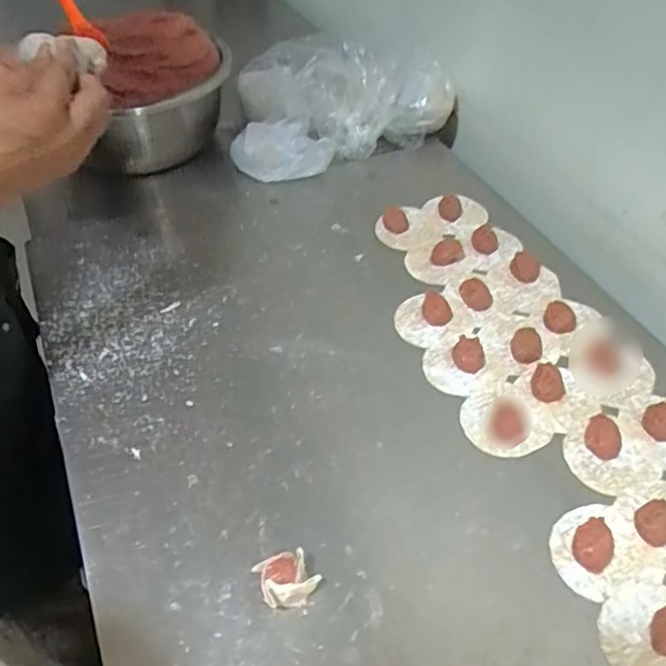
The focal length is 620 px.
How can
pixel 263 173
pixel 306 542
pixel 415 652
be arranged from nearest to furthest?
pixel 415 652 < pixel 306 542 < pixel 263 173

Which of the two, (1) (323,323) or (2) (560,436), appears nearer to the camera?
(2) (560,436)

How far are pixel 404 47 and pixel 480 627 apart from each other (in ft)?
2.322

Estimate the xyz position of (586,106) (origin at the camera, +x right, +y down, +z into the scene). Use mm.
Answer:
(402, -361, 991)

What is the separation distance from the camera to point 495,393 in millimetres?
618

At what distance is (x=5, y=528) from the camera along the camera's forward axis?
69.2 centimetres

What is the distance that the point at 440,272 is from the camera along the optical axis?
732 mm

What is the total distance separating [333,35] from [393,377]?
1.511 feet

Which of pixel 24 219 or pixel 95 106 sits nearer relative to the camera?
pixel 95 106

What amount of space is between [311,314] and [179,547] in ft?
0.942

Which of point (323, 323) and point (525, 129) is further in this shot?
point (525, 129)

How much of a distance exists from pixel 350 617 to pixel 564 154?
835mm

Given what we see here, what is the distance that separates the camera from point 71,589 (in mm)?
767

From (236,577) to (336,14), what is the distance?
686mm

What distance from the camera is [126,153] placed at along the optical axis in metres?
0.800

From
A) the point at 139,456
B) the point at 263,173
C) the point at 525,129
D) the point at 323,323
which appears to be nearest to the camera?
the point at 139,456

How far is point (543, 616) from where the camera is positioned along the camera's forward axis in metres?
0.474

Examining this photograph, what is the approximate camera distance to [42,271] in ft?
2.445

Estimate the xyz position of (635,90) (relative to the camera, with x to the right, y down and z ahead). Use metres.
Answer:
(0.475, -0.382, 0.979)

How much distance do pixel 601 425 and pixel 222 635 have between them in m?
0.375

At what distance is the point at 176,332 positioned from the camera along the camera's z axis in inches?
26.61

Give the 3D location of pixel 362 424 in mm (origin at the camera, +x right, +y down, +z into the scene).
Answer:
(28, 87, 595)

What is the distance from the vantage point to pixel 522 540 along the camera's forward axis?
0.514 m
